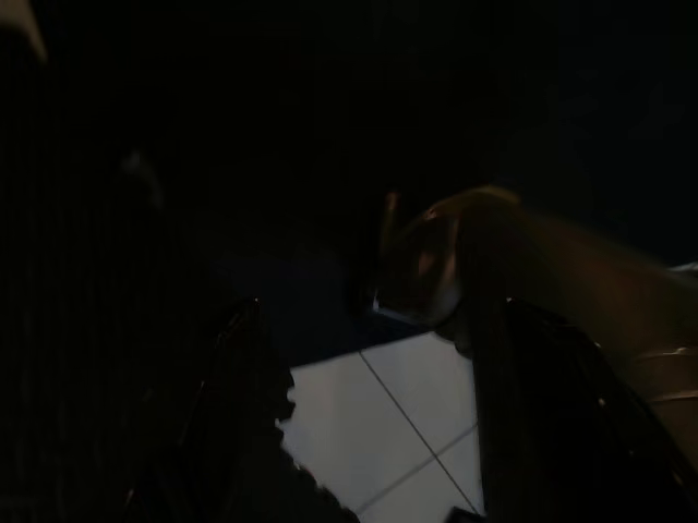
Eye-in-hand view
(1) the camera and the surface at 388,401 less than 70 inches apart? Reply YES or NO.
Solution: YES
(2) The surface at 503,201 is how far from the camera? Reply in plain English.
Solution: 12.1 inches.
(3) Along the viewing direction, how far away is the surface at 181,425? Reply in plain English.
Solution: I'd say 2.8 inches.
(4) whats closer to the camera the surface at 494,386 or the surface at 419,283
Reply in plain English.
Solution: The surface at 494,386.
